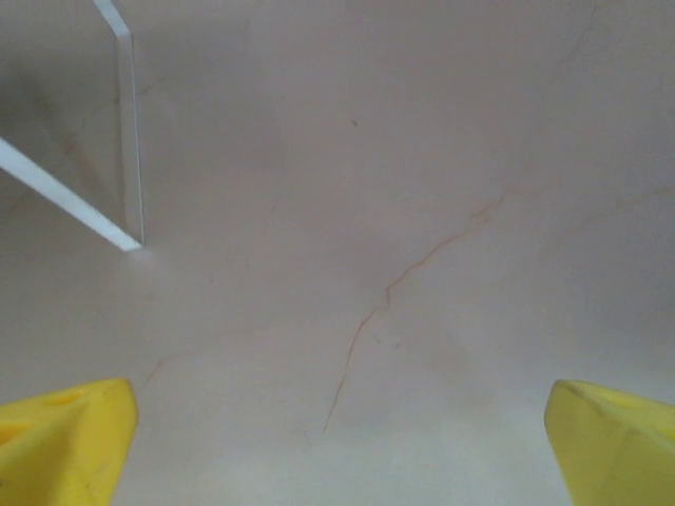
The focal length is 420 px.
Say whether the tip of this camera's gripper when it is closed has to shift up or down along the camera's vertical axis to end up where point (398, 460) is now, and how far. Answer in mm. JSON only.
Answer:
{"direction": "down", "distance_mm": 74}

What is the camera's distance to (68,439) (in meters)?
0.07

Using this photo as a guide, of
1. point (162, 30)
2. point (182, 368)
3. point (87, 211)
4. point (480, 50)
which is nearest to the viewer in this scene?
point (87, 211)

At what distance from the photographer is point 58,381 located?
241mm

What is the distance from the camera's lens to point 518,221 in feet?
0.85

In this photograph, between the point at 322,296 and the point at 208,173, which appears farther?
the point at 208,173

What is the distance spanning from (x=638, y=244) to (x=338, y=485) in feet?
0.74

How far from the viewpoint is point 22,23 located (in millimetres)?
360

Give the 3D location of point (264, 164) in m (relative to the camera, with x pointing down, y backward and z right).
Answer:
(-0.061, -0.289, -0.050)

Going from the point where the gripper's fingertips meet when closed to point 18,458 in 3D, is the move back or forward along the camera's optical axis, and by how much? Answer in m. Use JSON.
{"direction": "back", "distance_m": 0.032}

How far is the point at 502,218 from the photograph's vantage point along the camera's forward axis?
0.26 metres

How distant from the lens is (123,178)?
0.956 ft

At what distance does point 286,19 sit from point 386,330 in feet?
0.88

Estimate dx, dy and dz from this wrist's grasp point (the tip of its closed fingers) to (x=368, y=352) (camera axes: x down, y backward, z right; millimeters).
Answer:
(23, -142, 17)

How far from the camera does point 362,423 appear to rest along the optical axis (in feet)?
0.73

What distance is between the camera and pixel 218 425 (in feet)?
0.74

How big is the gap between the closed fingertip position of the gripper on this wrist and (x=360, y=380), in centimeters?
14.2

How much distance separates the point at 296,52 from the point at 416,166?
0.459 feet

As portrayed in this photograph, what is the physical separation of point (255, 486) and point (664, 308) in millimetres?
248

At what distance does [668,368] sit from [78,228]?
0.37 metres

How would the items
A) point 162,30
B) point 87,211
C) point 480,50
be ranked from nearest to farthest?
1. point 87,211
2. point 480,50
3. point 162,30

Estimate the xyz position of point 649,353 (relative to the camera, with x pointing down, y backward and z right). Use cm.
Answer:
(5.6, -22.6, 17.3)

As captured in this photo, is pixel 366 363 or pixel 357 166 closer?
pixel 366 363

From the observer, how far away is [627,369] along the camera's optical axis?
224mm

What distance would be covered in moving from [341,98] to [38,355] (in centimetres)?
26.1

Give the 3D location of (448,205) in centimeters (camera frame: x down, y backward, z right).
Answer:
(-3.1, -26.8, 7.3)

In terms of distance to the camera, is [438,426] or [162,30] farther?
[162,30]
